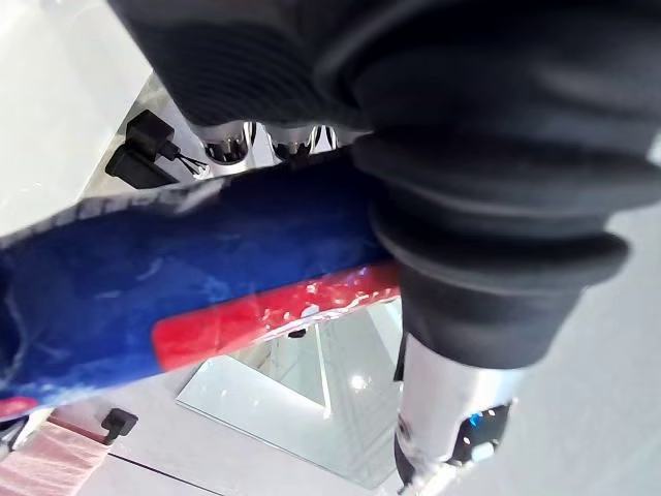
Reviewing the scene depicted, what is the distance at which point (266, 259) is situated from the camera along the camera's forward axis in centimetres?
6.9

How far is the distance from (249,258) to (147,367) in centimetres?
3.8

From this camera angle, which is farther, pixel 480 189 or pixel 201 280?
pixel 201 280

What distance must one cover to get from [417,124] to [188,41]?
0.048 metres

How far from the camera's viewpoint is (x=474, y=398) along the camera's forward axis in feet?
0.203

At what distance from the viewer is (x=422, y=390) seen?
2.66 inches

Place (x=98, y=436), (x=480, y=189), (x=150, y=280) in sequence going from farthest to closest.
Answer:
(x=98, y=436) > (x=150, y=280) > (x=480, y=189)

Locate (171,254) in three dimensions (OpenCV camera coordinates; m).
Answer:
(-0.036, -0.001, 0.068)

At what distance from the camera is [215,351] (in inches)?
2.96

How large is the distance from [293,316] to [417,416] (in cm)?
3.6

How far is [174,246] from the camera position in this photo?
68 mm

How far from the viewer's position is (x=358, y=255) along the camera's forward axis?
2.85 inches

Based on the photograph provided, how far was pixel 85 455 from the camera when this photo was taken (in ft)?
2.120

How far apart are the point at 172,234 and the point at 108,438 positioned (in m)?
0.817

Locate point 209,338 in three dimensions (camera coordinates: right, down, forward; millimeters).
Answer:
(-29, 18, 70)

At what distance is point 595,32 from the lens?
0.038m

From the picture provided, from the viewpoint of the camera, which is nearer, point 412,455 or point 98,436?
point 412,455

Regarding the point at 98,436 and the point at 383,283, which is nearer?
the point at 383,283

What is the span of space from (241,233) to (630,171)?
0.068 meters

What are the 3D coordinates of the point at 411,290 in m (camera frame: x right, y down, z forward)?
(0.014, 0.006, 0.061)

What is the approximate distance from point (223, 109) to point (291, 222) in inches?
1.46

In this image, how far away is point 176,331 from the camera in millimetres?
69

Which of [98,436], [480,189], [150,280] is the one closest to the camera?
[480,189]
